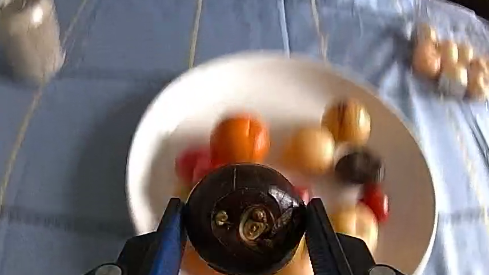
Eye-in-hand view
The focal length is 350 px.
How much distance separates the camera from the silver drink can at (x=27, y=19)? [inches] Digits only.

10.6

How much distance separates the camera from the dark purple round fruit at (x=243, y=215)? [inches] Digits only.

4.2

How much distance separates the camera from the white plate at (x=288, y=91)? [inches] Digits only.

13.7

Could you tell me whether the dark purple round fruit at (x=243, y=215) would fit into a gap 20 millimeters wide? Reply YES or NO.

NO

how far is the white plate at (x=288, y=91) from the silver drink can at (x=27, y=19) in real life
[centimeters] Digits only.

26.4

